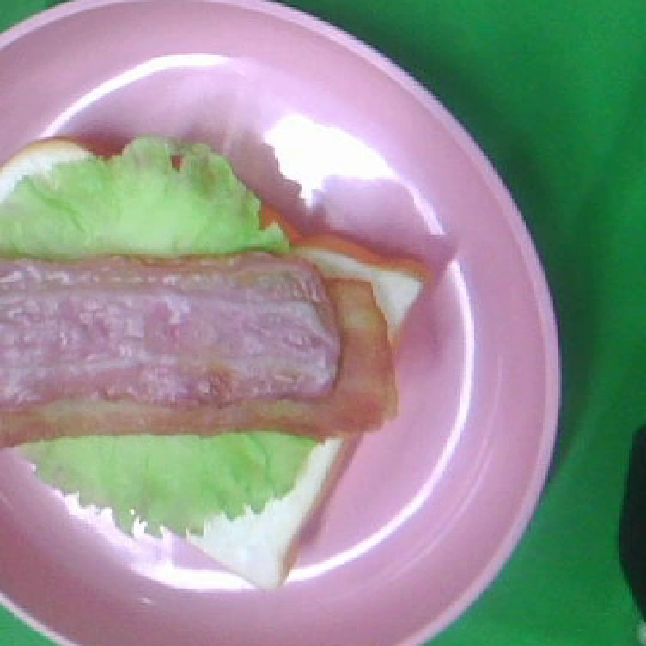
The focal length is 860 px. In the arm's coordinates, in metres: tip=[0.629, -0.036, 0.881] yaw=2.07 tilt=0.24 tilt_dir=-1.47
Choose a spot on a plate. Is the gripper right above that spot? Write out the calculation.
Plate: pixel (341, 141)
Going straight down, the gripper lands at: (360, 288)
Offset right in the picture ~ -0.010 m
Offset up in the picture ~ 0.035 m
Picture right, in the arm's axes = (cos(yaw), sin(yaw)) = (cos(2.07), sin(2.07)) = (-0.479, 0.878)
Picture up, in the arm's axes = (-sin(yaw), cos(yaw)) = (-0.878, -0.479)
Move = offset right * picture right + offset up * picture up = -0.010 * (-0.479, 0.878) + 0.035 * (-0.878, -0.479) = (-0.026, -0.026) m
Target = tip + move = (0.629, -0.036) + (-0.026, -0.026) = (0.603, -0.062) m
Length of the move = sqrt((-0.026)**2 + (-0.026)**2) = 0.037 m
Lined up (within 0.02 m)? 0.037 >= 0.02, so no
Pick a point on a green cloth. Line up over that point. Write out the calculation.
Green cloth: pixel (624, 47)
Going straight down, the gripper lands at: (360, 288)
Offset right in the picture ~ 0.063 m
Offset up in the picture ~ 0.061 m
Picture right, in the arm's axes = (cos(yaw), sin(yaw)) = (cos(2.07), sin(2.07)) = (-0.479, 0.878)
Picture up, in the arm's axes = (-sin(yaw), cos(yaw)) = (-0.878, -0.479)
Move = offset right * picture right + offset up * picture up = 0.063 * (-0.479, 0.878) + 0.061 * (-0.878, -0.479) = (-0.084, 0.026) m
Target = tip + move = (0.629, -0.036) + (-0.084, 0.026) = (0.545, -0.010) m
Length of the move = sqrt((-0.084)**2 + 0.026**2) = 0.088 m
Already lined up (within 0.02 m)? 0.088 >= 0.02, so no
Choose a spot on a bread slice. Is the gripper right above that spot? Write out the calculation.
Bread slice: pixel (253, 545)
Going straight down, the gripper lands at: (360, 288)
Offset right in the picture ~ -0.029 m
Offset up in the picture ~ -0.081 m
Picture right, in the arm's axes = (cos(yaw), sin(yaw)) = (cos(2.07), sin(2.07)) = (-0.479, 0.878)
Picture up, in the arm's axes = (-sin(yaw), cos(yaw)) = (-0.878, -0.479)
Move = offset right * picture right + offset up * picture up = -0.029 * (-0.479, 0.878) + (-0.081) * (-0.878, -0.479) = (0.085, 0.013) m
Target = tip + move = (0.629, -0.036) + (0.085, 0.013) = (0.714, -0.023) m
Length of the move = sqrt(0.085**2 + 0.013**2) = 0.086 m
Lined up (within 0.02 m)? 0.086 >= 0.02, so no
